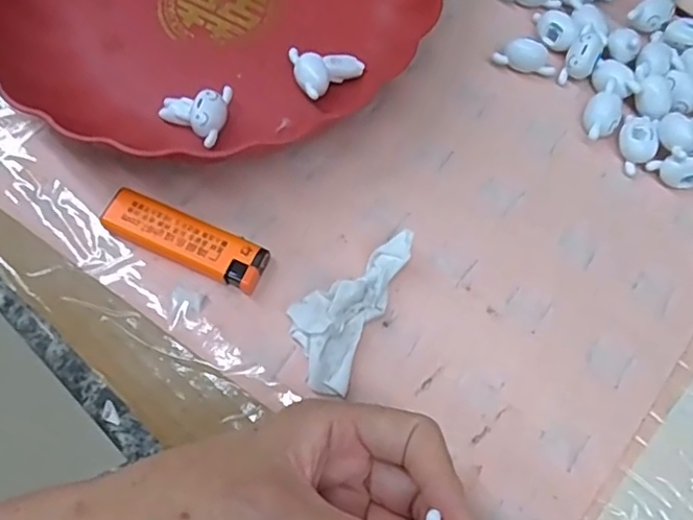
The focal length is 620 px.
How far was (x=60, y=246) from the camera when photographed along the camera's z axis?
0.309 m

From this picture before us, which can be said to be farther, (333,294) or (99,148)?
(99,148)

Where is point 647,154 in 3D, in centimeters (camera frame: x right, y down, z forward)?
(15.6, -5.5, 31.5)

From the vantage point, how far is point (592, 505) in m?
0.265

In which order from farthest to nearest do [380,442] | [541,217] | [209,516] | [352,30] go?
[352,30] > [541,217] > [380,442] > [209,516]

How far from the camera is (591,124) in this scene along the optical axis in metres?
0.319

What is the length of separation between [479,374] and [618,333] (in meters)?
0.072

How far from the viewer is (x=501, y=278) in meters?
0.301

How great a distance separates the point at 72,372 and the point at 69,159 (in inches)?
4.34

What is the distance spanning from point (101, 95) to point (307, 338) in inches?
6.79

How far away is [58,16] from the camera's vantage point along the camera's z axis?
34.1 cm

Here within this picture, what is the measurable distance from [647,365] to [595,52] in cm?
16.6

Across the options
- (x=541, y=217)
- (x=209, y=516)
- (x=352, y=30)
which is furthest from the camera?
(x=352, y=30)

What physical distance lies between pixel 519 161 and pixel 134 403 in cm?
22.6

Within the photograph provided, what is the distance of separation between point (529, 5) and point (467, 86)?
0.220ft

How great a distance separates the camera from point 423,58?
343mm

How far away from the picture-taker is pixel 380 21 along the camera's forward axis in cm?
34.6

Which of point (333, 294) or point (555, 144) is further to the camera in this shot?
point (555, 144)

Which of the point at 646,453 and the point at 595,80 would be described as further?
the point at 595,80

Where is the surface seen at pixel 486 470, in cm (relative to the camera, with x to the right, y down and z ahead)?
(6.2, 9.3, 27.0)

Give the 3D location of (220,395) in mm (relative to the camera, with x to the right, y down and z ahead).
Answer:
(-57, 61, 282)

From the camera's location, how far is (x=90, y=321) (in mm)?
298

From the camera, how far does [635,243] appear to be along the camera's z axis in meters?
0.308
